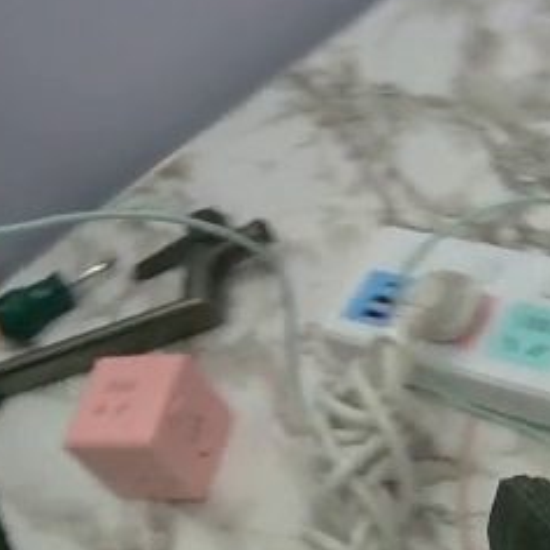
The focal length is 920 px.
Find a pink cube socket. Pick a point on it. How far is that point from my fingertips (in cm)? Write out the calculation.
Where the fingertips would meet: pixel (234, 499), depth: about 14.9 cm
Pink cube socket: pixel (150, 429), depth: about 46.0 cm
Forward = object depth - fingertip depth = 46.0 - 14.9 = 31.1 cm
Right of the fingertips: about -5.5 cm
Down from the fingertips: about 0.7 cm
Total distance = sqrt(forward^2 + right^2 + down^2) = sqrt(31.1^2 + (-5.5)^2 + 0.7^2) = 31.6 cm
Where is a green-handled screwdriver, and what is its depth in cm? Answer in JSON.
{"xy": [24, 313], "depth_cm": 63.6}
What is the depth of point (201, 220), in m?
0.602
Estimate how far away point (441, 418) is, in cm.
46.4
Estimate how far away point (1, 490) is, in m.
0.572
